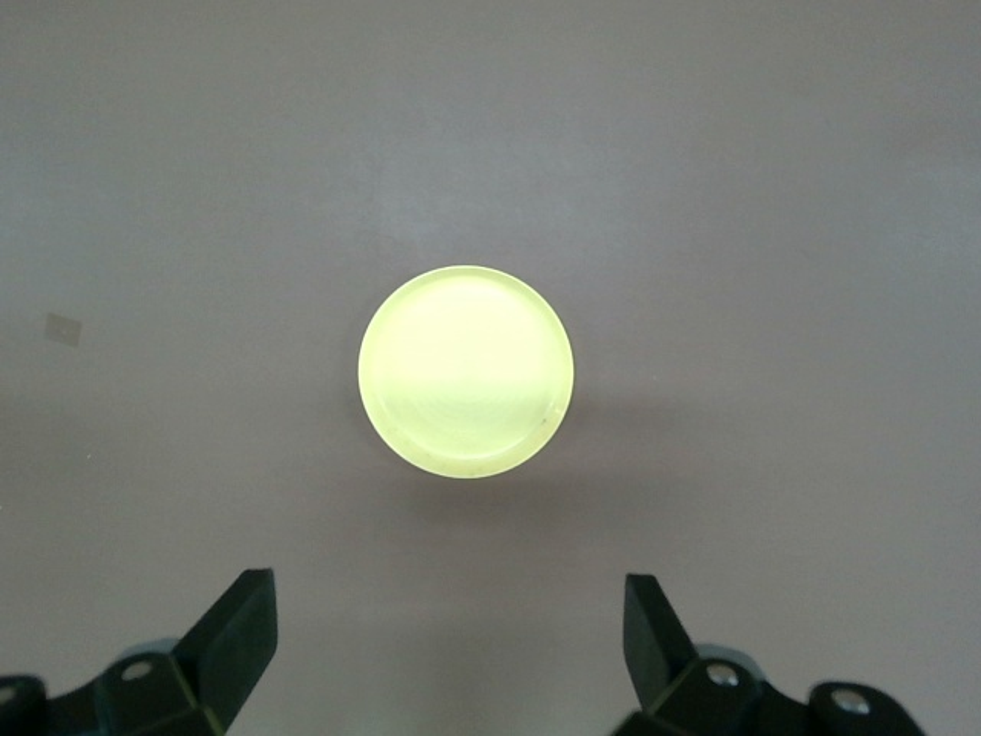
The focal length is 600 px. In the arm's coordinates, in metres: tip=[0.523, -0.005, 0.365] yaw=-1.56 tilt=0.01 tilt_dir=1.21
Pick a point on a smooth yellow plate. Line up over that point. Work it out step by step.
Smooth yellow plate: at (465, 364)
Spot straight below the gripper: (480, 390)
Offset right in the image ~ -0.014 m
Offset up in the image ~ 0.024 m
Image right, in the arm's axes = (cos(yaw), sin(yaw)) = (cos(-1.56), sin(-1.56)) = (0.011, -1.000)
Image up, in the arm's axes = (-sin(yaw), cos(yaw)) = (1.000, 0.011)
Move = offset right * image right + offset up * image up = -0.014 * (0.011, -1.000) + 0.024 * (1.000, 0.011) = (0.024, 0.014) m
Goal = tip + move = (0.523, -0.005) + (0.024, 0.014) = (0.547, 0.009) m
Distance to move = sqrt(0.024**2 + 0.014**2) = 0.028 m
Lined up before the move (within 0.02 m)? 0.028 >= 0.02, so no
